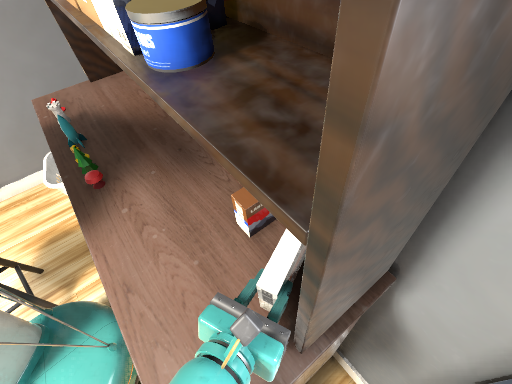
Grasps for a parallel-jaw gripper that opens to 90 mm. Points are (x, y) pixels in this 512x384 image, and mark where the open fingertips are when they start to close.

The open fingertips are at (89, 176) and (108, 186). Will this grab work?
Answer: Yes

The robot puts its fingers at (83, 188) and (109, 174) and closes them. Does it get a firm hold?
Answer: Yes

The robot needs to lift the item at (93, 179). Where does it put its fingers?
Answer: [[84, 189], [109, 175]]

